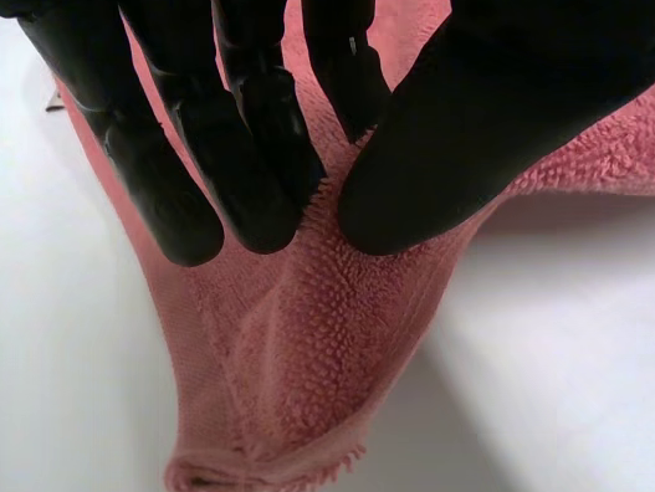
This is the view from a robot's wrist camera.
Operator: What's the z-distance of the spot at pixel (107, 249) from the camera? (in meters) Round it.
Robot: 0.23 m
Operator: What's the z-distance of the spot at pixel (608, 343) from the camera? (in meters) Round it.
Robot: 0.17 m
Operator: What's the z-distance of the spot at pixel (32, 416) from the camera? (in meters) Round it.
Robot: 0.19 m
